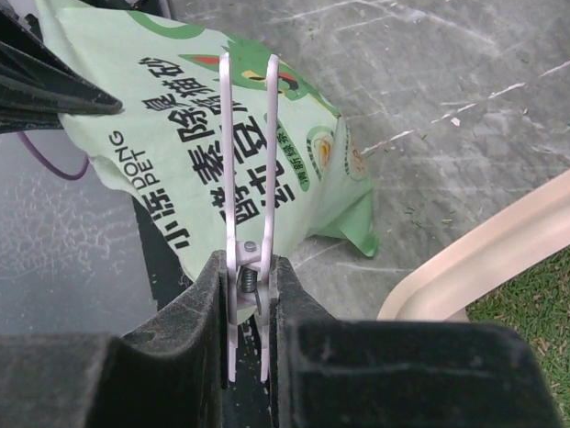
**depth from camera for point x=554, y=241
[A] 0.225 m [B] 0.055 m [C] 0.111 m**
A

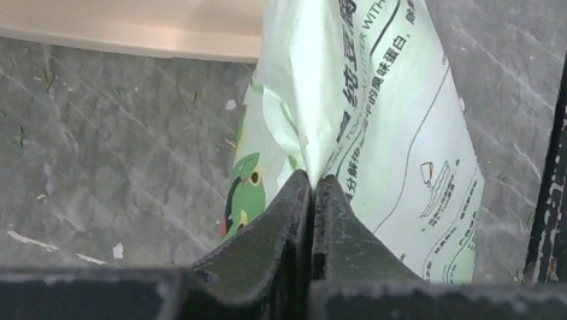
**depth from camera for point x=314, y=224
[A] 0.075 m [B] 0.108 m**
B

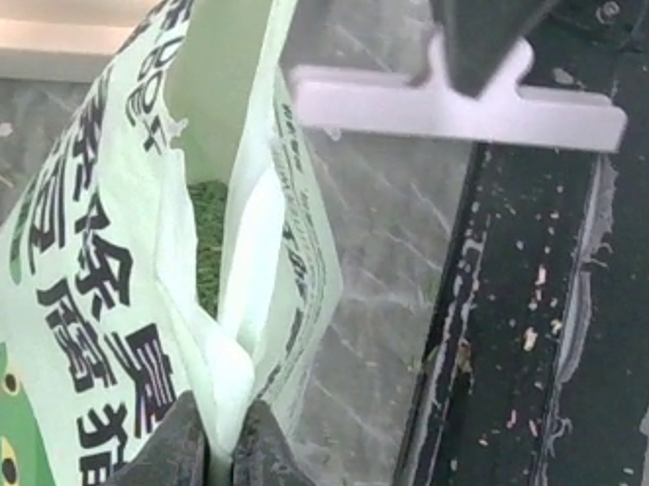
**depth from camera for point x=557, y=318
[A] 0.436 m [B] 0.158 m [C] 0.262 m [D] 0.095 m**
A

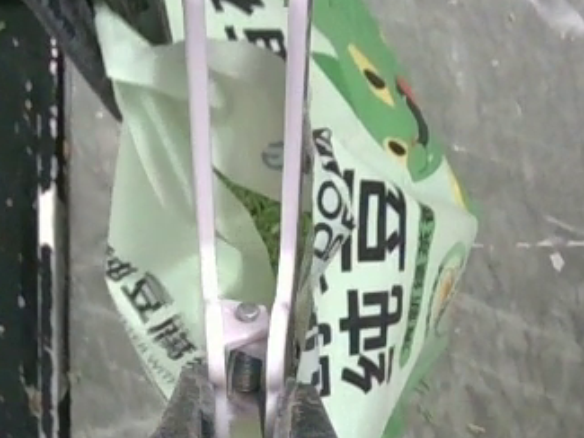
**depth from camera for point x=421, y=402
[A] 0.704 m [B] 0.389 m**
B

